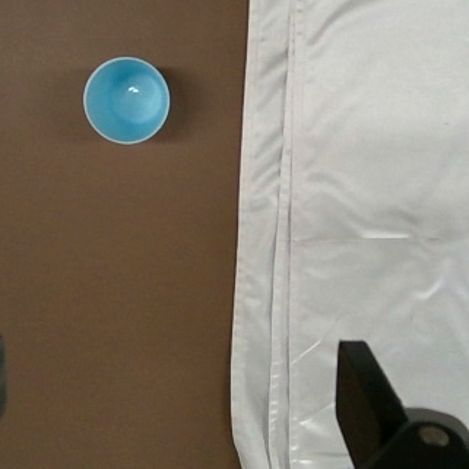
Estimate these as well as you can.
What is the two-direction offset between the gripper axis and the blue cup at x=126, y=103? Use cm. 7.3 centimetres to the left / 7.6 centimetres up
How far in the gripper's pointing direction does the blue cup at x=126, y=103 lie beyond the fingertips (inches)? 16.6 inches
